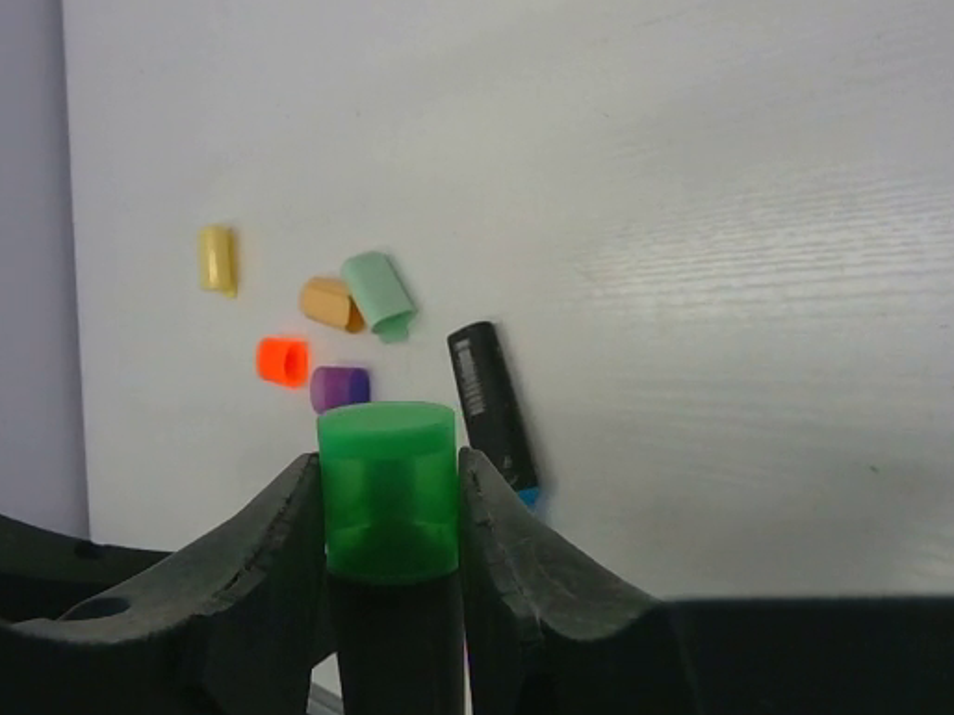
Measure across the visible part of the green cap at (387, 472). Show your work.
Actual size ≈ 3.4 cm
Endpoints: (384, 404), (394, 584)
Size in the image = sqrt((394 - 384)^2 + (584 - 404)^2) = 180 px
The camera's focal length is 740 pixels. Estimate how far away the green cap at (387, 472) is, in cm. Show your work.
Distance from the camera = focal length * actual size / size in the image = 740 * 3.4 / 180 = 14.0 cm
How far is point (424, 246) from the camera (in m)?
0.34
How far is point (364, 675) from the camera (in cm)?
14.5
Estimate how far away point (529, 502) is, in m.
0.30
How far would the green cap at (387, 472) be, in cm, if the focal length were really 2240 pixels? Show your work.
Distance from the camera = focal length * actual size / size in the image = 2240 * 3.4 / 180 = 42.3 cm
